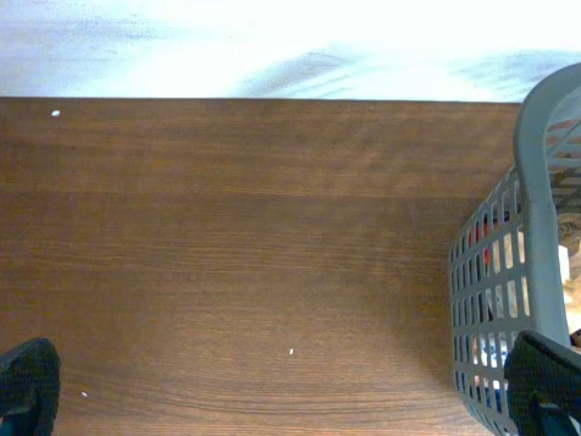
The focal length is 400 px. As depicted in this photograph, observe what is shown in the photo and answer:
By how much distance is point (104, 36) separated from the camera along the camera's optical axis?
0.47 m

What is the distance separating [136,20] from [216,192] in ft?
0.72

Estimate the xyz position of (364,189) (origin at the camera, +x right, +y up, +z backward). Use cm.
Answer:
(10.0, 3.8, -53.1)

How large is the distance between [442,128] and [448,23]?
0.16 metres

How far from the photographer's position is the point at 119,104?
588 mm

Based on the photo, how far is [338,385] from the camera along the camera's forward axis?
1.504ft

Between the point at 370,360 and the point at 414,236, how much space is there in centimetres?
16.5

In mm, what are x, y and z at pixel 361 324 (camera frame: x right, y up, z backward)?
(87, -129, -478)

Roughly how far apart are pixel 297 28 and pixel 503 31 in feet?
0.76

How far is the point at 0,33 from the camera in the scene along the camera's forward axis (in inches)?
18.72

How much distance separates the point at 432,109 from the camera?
0.56 meters

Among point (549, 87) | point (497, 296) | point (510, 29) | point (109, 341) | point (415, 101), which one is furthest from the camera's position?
point (415, 101)

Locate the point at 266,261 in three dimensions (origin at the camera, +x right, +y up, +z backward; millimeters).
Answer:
(-30, -56, -507)

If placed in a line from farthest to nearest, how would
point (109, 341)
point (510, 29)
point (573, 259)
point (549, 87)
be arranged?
point (109, 341)
point (510, 29)
point (573, 259)
point (549, 87)

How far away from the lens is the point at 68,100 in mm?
593

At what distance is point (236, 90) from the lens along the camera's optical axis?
22.24 inches

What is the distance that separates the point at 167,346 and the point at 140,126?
1.011ft

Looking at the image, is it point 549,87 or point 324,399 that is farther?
point 324,399

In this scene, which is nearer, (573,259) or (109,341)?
(573,259)

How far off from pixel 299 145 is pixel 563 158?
0.32m

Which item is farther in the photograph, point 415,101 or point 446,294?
point 415,101

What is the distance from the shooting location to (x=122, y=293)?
503 millimetres

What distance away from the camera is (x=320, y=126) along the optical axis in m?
0.56
